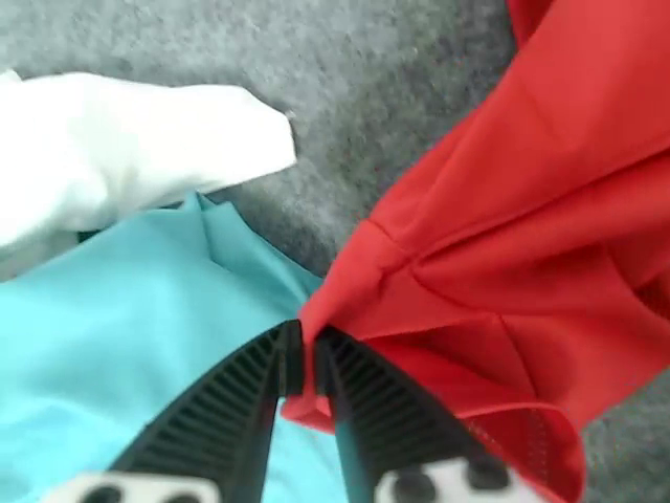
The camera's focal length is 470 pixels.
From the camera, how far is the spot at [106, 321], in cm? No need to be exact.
15 cm
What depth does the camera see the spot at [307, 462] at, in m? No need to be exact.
0.18 m
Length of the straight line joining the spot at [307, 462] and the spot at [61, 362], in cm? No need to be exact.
10 cm
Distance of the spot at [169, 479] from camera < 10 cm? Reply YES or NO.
YES
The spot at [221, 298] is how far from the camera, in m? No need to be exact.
0.16 m
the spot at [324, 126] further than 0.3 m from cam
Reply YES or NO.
NO
